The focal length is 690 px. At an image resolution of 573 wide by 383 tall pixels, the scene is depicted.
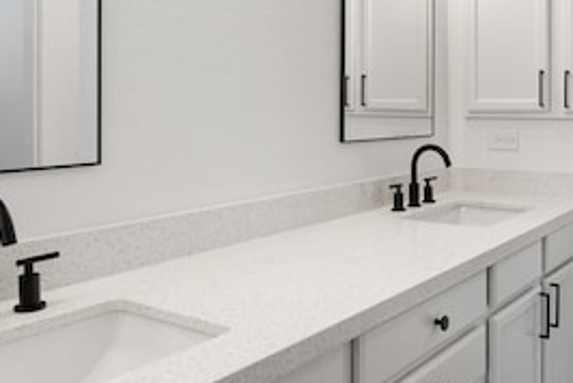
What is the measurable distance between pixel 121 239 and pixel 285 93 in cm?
67

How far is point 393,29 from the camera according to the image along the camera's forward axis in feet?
7.74

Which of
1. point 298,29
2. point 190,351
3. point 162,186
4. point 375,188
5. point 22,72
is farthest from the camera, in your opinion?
point 375,188

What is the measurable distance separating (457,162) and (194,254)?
1.44m

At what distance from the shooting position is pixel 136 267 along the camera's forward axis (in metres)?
1.58

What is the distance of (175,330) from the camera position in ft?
4.15

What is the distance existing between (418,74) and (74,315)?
5.41 ft

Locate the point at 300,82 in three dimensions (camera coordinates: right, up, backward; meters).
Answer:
(0.04, 0.33, -2.02)

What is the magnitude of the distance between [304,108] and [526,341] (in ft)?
3.05

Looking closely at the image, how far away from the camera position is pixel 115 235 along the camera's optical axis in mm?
1529

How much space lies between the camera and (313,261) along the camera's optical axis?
1.62m

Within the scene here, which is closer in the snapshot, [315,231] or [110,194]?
[110,194]

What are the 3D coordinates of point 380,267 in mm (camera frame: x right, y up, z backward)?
(212, -164, -1546)

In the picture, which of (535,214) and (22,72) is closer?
(22,72)

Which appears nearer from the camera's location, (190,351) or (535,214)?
(190,351)

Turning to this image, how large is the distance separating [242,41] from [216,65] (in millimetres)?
116

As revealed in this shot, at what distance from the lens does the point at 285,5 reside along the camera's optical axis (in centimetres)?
193

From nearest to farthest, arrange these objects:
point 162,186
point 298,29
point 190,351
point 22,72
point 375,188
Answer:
1. point 190,351
2. point 22,72
3. point 162,186
4. point 298,29
5. point 375,188

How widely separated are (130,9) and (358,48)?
91cm

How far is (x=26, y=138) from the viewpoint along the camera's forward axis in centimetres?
138

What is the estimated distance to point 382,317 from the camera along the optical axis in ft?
4.31

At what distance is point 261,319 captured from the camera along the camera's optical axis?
1.21 m

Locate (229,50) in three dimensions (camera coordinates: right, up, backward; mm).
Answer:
(-145, 369, -1773)
